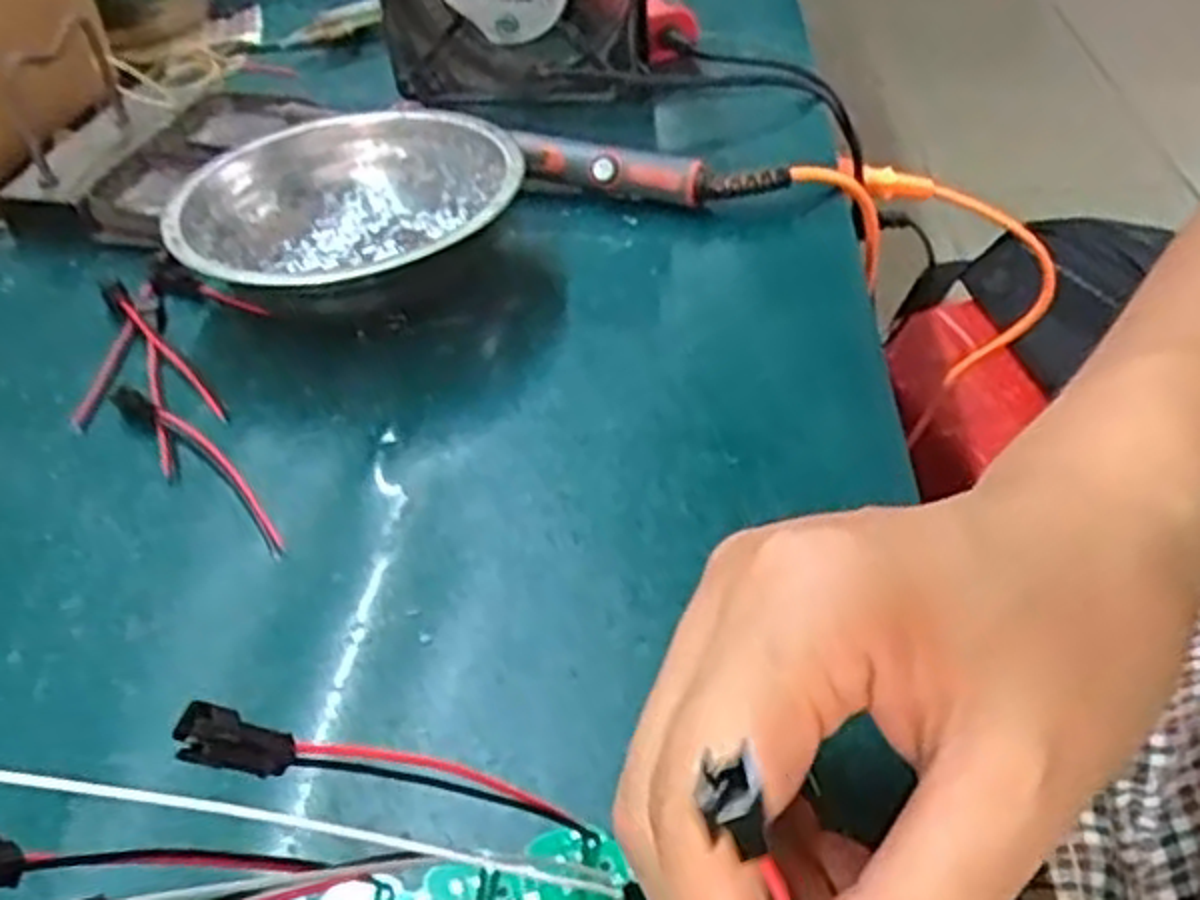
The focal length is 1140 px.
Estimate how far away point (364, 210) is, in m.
0.413
